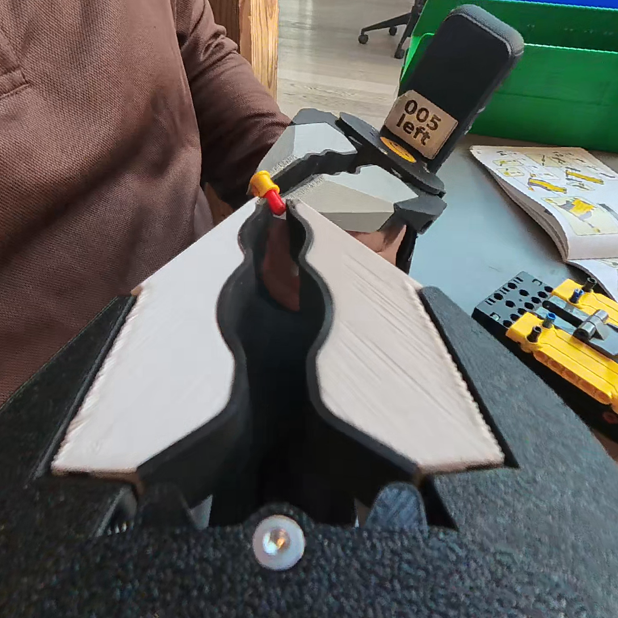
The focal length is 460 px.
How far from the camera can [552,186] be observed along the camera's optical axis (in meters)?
0.418

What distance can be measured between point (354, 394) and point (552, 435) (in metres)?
0.029

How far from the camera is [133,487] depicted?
0.064 metres

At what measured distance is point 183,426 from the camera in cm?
7.0

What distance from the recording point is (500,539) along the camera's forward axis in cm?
6.2

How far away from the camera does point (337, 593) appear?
5.2 cm

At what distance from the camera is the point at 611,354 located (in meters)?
0.256

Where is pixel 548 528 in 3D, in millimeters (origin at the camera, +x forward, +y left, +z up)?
(63, -29, -26)

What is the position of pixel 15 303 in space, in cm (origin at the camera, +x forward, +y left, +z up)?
(19.6, 13.0, 0.4)

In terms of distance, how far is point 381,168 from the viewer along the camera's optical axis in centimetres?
24.2

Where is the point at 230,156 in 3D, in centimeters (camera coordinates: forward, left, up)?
(39.1, 7.1, 14.0)

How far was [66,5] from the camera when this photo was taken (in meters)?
0.197

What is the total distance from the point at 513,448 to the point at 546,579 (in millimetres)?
19

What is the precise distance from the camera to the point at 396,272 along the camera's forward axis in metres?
0.104
